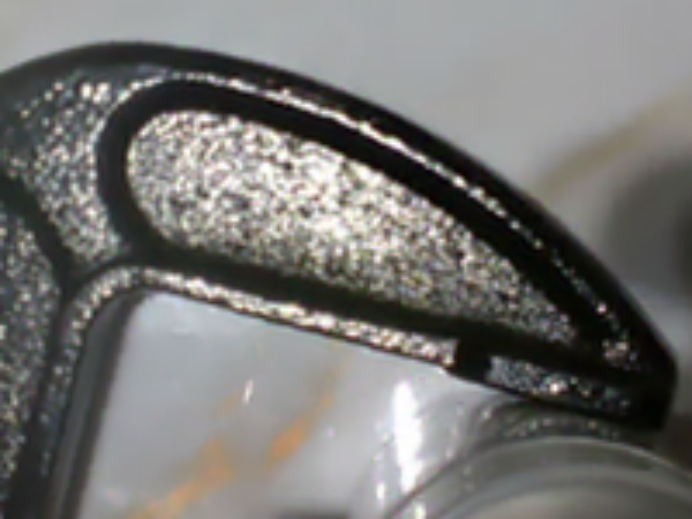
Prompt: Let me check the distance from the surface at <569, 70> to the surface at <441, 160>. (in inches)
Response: 1.1 in

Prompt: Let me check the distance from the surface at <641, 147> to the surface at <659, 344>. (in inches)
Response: 1.4 in

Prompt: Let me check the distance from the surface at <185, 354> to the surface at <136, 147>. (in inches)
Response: 1.6 in

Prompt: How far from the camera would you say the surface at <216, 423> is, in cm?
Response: 28.1 cm

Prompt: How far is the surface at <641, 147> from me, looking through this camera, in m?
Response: 0.279 m

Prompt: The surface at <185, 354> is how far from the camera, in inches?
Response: 11.0 in

